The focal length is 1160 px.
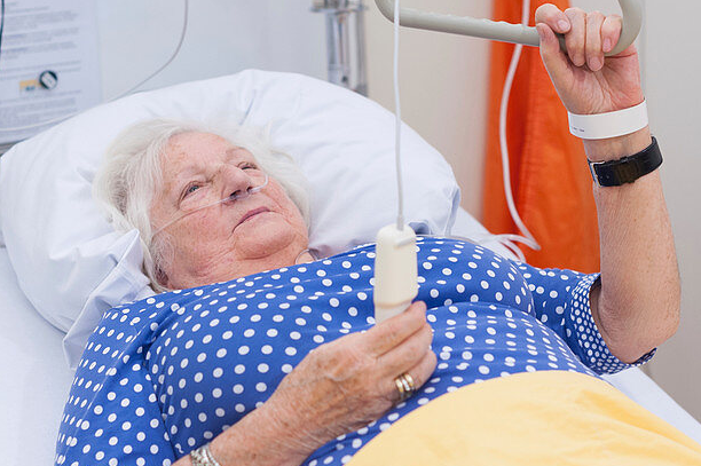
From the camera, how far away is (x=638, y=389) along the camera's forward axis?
1746 millimetres

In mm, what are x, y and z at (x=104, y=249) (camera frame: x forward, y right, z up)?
(1520, -324, -21)

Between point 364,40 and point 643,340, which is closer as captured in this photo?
point 643,340

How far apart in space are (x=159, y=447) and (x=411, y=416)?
306 millimetres

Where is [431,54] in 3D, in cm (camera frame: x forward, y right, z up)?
(240, 17, 37)

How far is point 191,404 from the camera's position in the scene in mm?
1270

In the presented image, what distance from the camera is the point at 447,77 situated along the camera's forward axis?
2432 mm

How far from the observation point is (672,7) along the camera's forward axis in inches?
96.7

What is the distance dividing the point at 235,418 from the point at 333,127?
0.68 metres

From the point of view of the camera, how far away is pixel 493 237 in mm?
2004

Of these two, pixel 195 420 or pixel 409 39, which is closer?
pixel 195 420

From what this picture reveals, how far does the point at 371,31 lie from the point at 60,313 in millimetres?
1000

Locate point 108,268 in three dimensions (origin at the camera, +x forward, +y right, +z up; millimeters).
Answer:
(1524, -321, -47)

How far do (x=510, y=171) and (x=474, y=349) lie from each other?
48.1 inches

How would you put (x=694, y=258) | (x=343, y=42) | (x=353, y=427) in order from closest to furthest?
(x=353, y=427) → (x=343, y=42) → (x=694, y=258)

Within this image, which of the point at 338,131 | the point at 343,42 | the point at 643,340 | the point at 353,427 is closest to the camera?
the point at 353,427

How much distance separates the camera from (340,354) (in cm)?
117

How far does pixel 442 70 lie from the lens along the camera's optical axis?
2.42m

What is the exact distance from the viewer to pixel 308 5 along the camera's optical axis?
2.28 metres

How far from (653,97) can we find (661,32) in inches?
5.4

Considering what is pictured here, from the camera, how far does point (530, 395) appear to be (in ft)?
3.84

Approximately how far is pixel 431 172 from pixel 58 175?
0.56 m

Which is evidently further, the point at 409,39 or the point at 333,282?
the point at 409,39
